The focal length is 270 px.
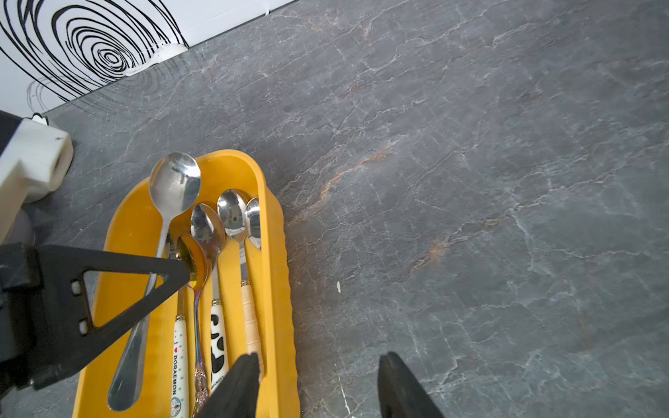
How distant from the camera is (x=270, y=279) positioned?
0.177m

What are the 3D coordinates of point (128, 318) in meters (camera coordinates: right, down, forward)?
(-0.128, 0.064, 0.157)

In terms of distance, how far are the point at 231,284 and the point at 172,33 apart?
43.7 centimetres

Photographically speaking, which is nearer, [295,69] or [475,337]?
[475,337]

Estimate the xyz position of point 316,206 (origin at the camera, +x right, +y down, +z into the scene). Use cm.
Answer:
(-1.9, -0.2, 26.4)

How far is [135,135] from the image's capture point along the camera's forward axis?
0.387m

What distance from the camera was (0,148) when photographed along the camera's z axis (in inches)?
5.31

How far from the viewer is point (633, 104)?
0.225m

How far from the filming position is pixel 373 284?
8.82 inches

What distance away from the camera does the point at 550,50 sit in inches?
10.20

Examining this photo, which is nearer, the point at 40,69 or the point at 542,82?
the point at 542,82

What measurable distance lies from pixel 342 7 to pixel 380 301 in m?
0.349

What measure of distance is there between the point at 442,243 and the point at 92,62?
0.648 metres

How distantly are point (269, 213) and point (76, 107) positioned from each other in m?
0.533

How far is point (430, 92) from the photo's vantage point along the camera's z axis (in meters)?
0.277

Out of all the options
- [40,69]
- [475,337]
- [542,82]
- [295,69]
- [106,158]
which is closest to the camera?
[475,337]

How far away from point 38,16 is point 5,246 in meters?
0.524

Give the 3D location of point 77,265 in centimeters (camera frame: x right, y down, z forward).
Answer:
(-14.5, 3.0, 14.1)

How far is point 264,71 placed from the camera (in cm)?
35.7

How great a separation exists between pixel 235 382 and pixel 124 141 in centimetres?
45.2

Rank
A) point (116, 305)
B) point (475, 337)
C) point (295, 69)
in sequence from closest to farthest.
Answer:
point (475, 337) → point (116, 305) → point (295, 69)

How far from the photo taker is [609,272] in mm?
190
